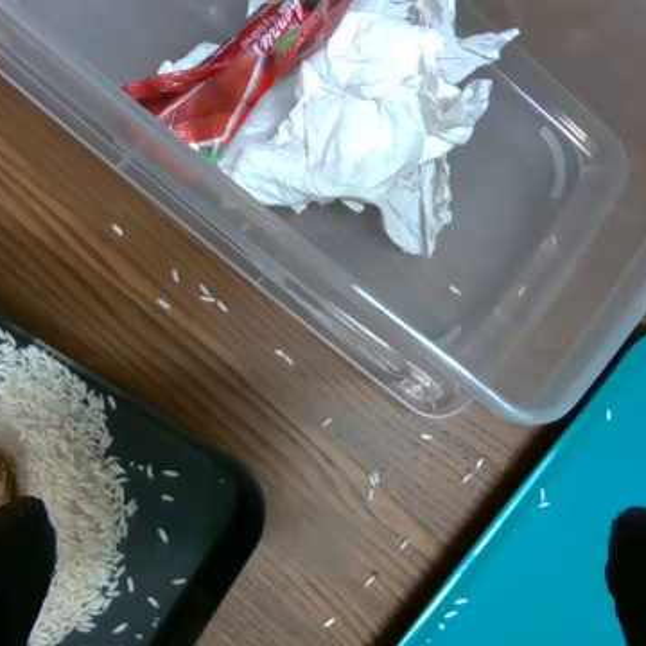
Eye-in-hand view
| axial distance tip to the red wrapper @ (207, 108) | 19.6 cm |
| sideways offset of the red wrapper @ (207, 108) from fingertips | 5.4 cm left |
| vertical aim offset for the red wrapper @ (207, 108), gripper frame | 4.6 cm up |
